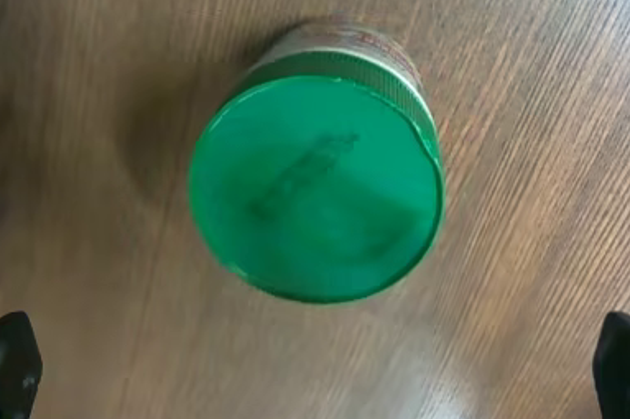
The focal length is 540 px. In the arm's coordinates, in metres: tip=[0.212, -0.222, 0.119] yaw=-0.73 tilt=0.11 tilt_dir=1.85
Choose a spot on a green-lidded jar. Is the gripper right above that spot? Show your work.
Green-lidded jar: pixel (318, 171)
Spot straight below the gripper: (339, 217)
Error right in the picture: about -0.006 m
Error up in the picture: about 0.012 m
Picture right, in the arm's axes = (cos(yaw), sin(yaw)) = (cos(-0.73), sin(-0.73)) = (0.745, -0.667)
Picture up, in the arm's axes = (-sin(yaw), cos(yaw)) = (0.667, 0.745)
Move = error right * picture right + error up * picture up = -0.006 * (0.745, -0.667) + 0.012 * (0.667, 0.745) = (0.004, 0.013) m
Target = tip + move = (0.212, -0.222) + (0.004, 0.013) = (0.216, -0.209) m
Distance to move = sqrt(0.004^2 + 0.013^2) = 0.014 m
Lined up (within 0.02 m)? 0.014 < 0.02, so yes
